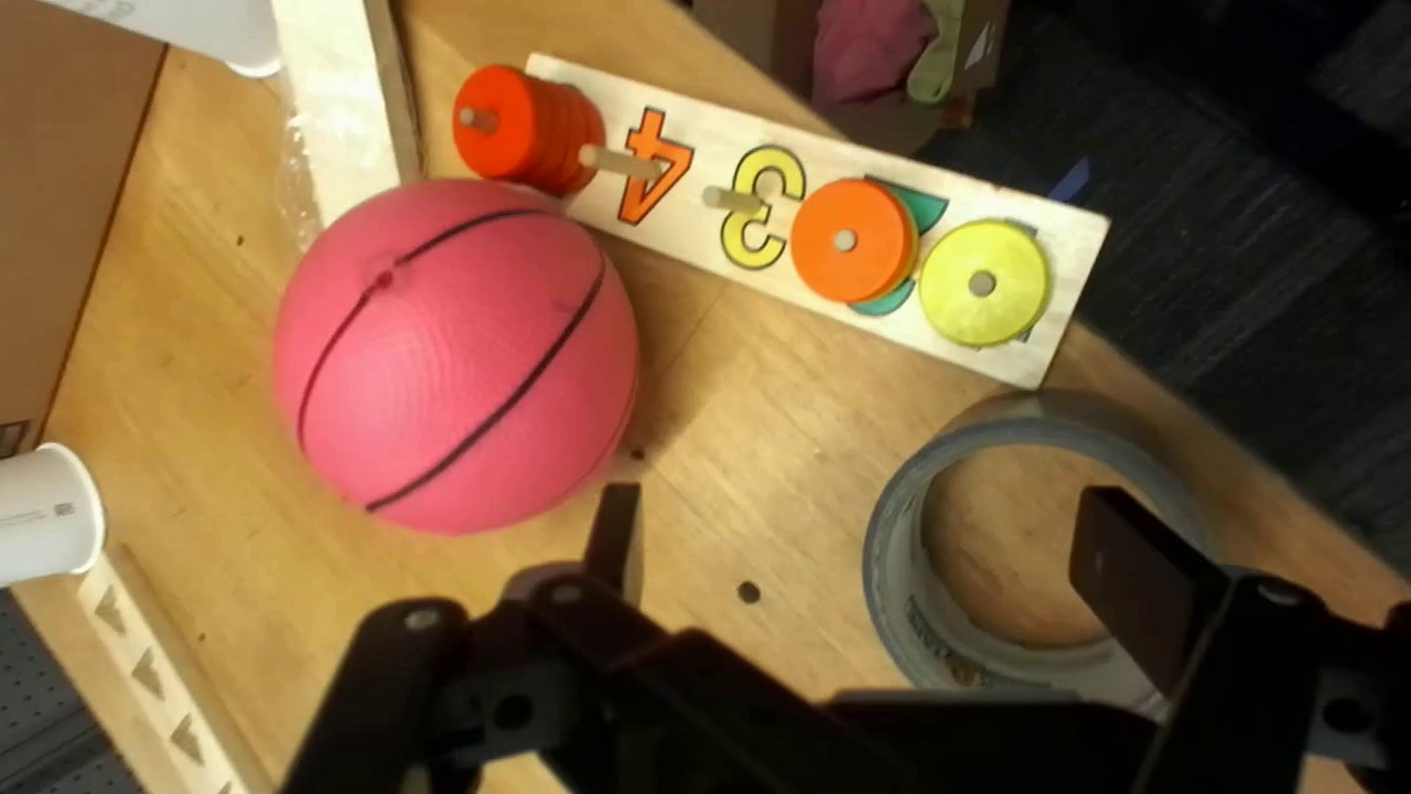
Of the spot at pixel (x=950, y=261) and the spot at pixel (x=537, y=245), the spot at pixel (x=950, y=261) is lower.
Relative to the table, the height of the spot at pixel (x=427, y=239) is 10 centimetres.
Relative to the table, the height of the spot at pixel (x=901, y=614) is 4 centimetres.
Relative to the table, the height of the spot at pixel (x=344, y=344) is 12 centimetres.
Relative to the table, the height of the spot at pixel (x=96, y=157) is 2 centimetres.
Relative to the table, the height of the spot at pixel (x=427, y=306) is 11 centimetres.
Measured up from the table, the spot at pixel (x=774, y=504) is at 0 centimetres.
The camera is 27 centimetres above the table.
